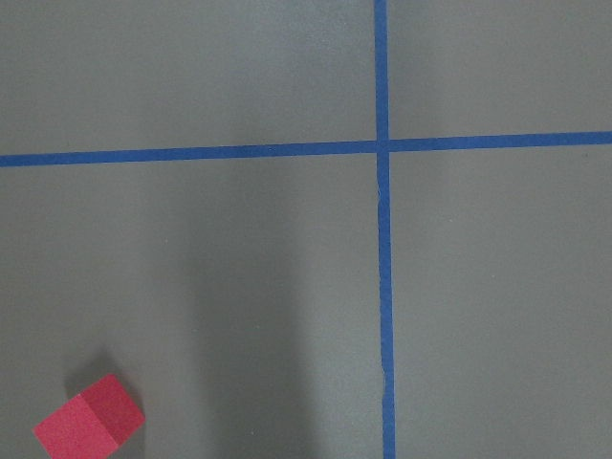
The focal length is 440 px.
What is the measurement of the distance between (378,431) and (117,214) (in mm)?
288

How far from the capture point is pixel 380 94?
1.193 feet

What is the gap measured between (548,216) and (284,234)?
0.216 metres

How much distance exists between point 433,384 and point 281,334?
13.3 cm

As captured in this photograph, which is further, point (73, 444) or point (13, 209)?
point (13, 209)

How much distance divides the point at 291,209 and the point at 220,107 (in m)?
0.105

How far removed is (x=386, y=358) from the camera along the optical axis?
36.7cm

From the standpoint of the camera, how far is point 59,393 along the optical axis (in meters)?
0.384

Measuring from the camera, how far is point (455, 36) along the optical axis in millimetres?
359

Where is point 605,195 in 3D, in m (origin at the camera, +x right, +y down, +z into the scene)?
(0.242, -0.026, 0.354)

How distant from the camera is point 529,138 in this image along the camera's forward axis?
356mm

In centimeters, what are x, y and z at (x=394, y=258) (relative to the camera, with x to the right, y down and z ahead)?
(7.3, 2.6, 36.6)

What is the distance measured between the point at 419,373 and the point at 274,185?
19.7 centimetres

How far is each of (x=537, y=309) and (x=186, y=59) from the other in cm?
35.7

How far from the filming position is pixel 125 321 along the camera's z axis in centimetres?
38.0

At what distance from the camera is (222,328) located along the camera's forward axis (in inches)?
14.78

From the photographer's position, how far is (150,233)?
378mm

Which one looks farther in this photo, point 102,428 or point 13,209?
point 13,209

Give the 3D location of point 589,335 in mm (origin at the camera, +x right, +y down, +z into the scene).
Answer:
(230, 87, 357)

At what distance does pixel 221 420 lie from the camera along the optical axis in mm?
377

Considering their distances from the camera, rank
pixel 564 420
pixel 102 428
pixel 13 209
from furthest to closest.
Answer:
pixel 13 209 → pixel 564 420 → pixel 102 428

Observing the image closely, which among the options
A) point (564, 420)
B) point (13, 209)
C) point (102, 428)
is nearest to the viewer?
point (102, 428)
